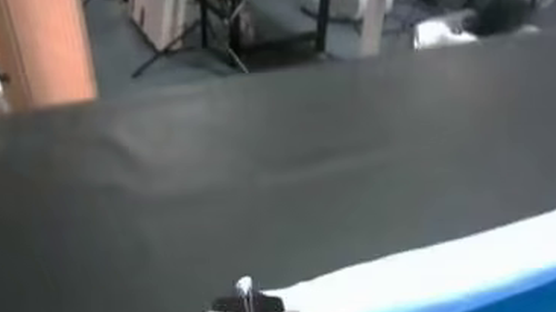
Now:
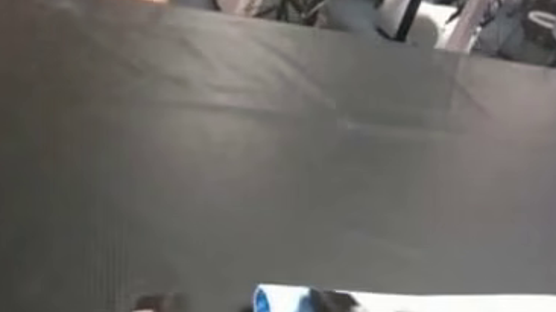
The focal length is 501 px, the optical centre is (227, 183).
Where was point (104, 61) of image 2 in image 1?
[39, 189]
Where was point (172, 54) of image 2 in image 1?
[100, 157]
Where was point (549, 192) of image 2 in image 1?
[468, 184]
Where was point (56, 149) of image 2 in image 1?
[18, 303]
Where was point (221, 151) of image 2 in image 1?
[166, 250]
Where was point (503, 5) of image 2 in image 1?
out of view
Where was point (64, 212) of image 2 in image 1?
out of view
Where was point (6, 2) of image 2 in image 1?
out of view
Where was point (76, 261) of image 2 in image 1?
out of view
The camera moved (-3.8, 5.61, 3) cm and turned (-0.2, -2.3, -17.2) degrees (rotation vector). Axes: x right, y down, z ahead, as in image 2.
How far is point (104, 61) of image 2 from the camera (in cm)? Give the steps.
Same point in image 1: (39, 189)
Lens distortion: small
With the camera's turn undone = (39, 189) rotated by (0.2, 2.3, 17.2) degrees = (68, 135)
Shift in y = 135 - 61 = 74 px
Pixels from centre = 135 - 183 = -48 px
Depth = (focal length * move down - pixels from centre * move ahead) / shift = (501 * 5.61 - (-48) * 3) / 74 = (2810.61 - (-144)) / 74 = 2954.61 / 74 = 39.9 cm
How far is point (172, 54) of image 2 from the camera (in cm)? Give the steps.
Same point in image 1: (100, 157)
Lens distortion: small
With the camera's turn undone = (100, 157) rotated by (0.2, 2.3, 17.2) degrees = (134, 122)
Shift in y = 122 - 54 = 68 px
Pixels from centre = 122 - 183 = -61 px
Depth = (focal length * move down - pixels from centre * move ahead) / shift = (501 * 5.61 - (-61) * 3) / 68 = (2810.61 - (-183)) / 68 = 2993.61 / 68 = 44.0 cm
